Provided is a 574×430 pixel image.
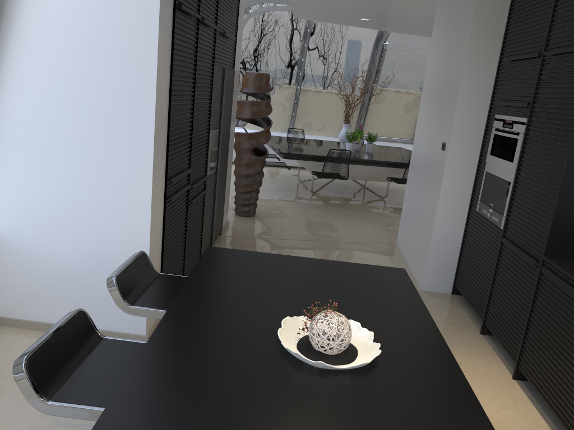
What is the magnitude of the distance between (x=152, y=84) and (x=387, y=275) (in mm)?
1654

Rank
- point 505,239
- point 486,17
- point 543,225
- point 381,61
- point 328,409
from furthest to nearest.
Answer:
point 381,61 → point 486,17 → point 505,239 → point 543,225 → point 328,409

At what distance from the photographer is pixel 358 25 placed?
29.1ft

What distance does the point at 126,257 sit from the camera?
10.0 ft

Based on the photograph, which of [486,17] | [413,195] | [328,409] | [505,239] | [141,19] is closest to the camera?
[328,409]

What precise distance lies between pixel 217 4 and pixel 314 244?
9.03 ft

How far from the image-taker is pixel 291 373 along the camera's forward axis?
1.47 metres

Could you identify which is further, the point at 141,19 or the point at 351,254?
the point at 351,254

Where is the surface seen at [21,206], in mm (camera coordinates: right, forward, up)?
(-1612, 3013, 49)

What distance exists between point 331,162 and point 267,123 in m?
1.57

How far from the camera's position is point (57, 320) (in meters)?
3.18

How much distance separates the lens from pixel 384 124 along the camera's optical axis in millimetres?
11432

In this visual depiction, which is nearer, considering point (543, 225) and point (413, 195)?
point (543, 225)

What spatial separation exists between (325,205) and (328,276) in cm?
541

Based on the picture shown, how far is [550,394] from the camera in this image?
2790 mm

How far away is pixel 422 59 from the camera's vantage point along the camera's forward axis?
426 inches

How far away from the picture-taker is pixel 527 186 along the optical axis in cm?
337

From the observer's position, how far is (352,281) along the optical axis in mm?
2257

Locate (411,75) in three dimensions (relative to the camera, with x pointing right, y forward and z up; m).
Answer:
(2.75, 10.98, 3.08)

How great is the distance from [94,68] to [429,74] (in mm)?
3727

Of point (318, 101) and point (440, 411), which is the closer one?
point (440, 411)

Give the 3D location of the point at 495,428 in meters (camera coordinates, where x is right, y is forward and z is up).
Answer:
(1.14, 2.72, -1.17)

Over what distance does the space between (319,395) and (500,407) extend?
2029mm
